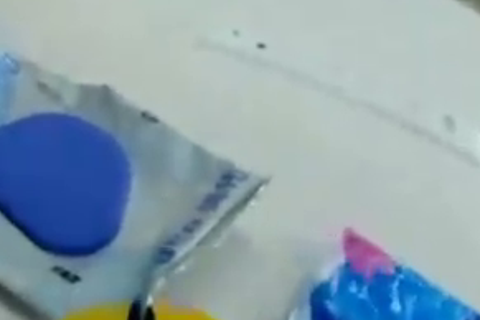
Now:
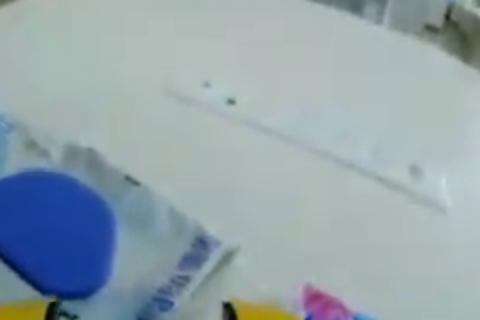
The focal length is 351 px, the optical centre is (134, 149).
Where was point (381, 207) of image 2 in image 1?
[418, 154]
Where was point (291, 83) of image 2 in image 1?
[321, 30]
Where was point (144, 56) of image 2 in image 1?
[170, 6]
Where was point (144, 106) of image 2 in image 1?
[171, 52]
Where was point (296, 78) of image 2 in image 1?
[326, 26]
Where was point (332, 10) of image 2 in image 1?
out of view
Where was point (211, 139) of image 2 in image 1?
[242, 83]
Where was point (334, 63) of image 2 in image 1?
[363, 13]
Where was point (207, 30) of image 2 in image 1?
out of view
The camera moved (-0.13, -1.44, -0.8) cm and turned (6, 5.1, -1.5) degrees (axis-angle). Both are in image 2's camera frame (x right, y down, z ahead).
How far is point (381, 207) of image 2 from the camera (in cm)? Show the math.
Same point in image 1: (418, 154)
Lens distortion: too large to triangulate
Depth ≈ 22.3 cm
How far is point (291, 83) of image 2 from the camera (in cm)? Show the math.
Same point in image 1: (321, 30)
Lens distortion: too large to triangulate
Depth ≈ 36.8 cm
